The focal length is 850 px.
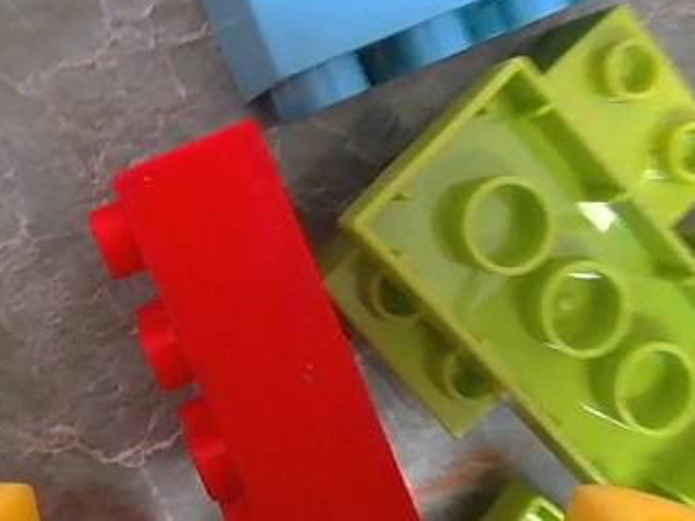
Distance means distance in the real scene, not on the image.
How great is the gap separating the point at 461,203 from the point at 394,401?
0.04m

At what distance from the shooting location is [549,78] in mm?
127

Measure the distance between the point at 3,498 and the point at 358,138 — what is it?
0.08 m

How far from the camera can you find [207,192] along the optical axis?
0.10 m

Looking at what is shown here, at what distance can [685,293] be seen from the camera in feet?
0.41

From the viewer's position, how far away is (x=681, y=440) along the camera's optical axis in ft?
0.42

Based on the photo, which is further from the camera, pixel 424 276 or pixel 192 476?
pixel 192 476

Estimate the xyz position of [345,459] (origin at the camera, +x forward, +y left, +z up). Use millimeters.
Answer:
(109, 0, -25)

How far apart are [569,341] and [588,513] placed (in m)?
0.03

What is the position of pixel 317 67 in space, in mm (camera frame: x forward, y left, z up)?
(108, 4, 25)

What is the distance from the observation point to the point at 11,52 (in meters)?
0.12

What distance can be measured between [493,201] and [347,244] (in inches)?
0.87

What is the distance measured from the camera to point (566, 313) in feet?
0.40

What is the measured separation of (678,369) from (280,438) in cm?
5.9

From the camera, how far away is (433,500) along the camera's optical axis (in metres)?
0.15

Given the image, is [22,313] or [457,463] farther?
[457,463]

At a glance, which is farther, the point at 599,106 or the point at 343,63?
the point at 599,106

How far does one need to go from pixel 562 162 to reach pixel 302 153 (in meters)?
0.04

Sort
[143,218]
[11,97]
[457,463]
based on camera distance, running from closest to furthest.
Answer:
[143,218] < [11,97] < [457,463]

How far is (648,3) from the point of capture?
151mm

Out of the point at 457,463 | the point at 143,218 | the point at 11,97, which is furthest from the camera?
the point at 457,463

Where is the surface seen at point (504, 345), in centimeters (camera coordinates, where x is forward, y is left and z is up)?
(11.9, -2.2, -1.2)

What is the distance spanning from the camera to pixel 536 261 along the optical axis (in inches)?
4.54
